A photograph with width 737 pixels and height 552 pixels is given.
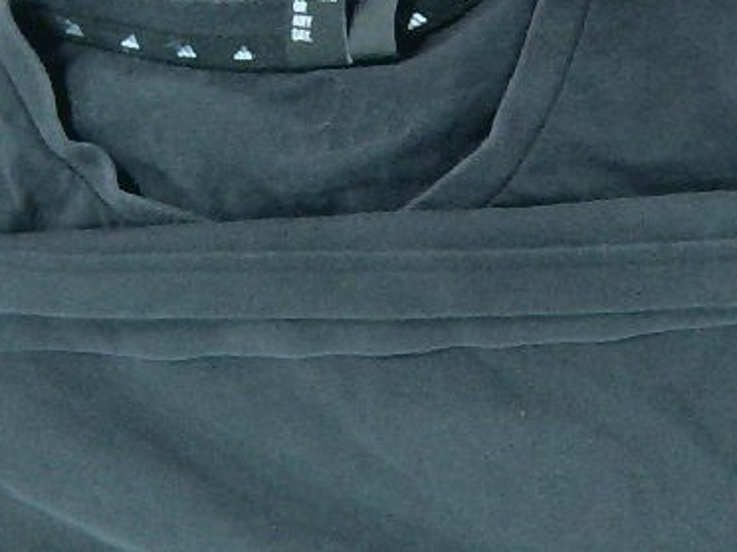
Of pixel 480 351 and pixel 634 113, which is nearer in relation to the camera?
pixel 634 113

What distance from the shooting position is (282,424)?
308 millimetres

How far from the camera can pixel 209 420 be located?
0.316m

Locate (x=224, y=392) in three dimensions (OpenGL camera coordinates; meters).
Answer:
(-0.048, -0.039, -0.313)

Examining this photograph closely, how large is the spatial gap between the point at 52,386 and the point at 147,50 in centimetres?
12.3

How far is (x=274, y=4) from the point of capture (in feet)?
0.927

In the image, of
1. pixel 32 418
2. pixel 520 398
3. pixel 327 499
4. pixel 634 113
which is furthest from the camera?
pixel 32 418

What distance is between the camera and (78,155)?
1.010ft

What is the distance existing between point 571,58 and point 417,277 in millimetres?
79

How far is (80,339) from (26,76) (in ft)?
0.295

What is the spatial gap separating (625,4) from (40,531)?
271mm

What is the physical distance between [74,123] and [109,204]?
0.030 metres

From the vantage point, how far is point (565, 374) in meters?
0.279

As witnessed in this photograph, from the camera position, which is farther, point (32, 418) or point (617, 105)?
point (32, 418)

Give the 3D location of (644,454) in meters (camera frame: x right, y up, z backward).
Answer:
(0.083, -0.054, -0.274)

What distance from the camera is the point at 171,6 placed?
0.293 metres

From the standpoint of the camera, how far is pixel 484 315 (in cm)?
27.4

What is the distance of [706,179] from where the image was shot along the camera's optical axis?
0.257 meters

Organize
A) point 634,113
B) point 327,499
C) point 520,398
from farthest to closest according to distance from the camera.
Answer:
point 327,499
point 520,398
point 634,113

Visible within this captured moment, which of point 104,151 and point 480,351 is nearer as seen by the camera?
point 480,351

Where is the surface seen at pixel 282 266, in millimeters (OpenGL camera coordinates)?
(-27, 3, -290)

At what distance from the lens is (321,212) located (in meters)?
0.292
